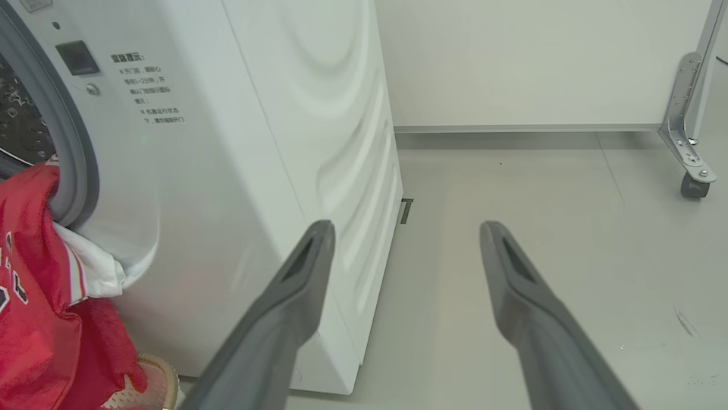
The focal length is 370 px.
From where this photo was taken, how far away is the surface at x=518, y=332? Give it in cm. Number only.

8.0

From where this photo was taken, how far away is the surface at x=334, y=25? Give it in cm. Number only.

44.3

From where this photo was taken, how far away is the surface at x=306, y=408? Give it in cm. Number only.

52.5

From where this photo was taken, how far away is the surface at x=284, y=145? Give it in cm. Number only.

33.0

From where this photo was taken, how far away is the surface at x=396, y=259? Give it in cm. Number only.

72.8

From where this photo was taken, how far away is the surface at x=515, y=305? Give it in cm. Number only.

8.2

